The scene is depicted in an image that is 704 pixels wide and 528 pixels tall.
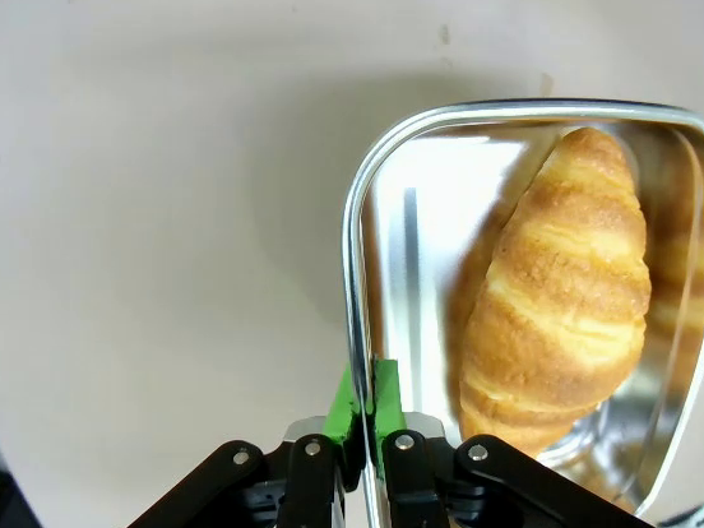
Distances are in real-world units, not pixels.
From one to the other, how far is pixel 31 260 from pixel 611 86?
340mm

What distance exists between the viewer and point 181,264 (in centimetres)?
22.9

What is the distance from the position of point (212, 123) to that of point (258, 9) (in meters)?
0.058

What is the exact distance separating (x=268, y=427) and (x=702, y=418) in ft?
1.252

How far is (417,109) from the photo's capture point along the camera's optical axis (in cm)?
21.3

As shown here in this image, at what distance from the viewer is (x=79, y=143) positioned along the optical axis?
202 mm

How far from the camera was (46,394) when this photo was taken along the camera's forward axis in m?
0.249

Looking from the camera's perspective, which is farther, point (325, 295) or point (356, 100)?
point (325, 295)

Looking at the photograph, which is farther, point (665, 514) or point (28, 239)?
point (665, 514)

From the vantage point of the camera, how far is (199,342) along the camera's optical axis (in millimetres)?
245

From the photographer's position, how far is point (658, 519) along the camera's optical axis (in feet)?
1.257

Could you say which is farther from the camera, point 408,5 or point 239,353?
point 239,353

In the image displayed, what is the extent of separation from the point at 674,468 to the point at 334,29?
1.557 feet

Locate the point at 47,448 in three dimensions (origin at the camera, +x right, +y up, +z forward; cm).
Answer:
(-21.9, -13.4, 26.5)

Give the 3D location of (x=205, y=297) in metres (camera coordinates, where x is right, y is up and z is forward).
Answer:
(-0.077, -0.018, 0.237)

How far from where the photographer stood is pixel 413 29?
199 mm

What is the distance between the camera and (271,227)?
227 mm

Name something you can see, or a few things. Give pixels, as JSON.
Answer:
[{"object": "croissant", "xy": [560, 301]}, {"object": "pan", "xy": [406, 242]}]
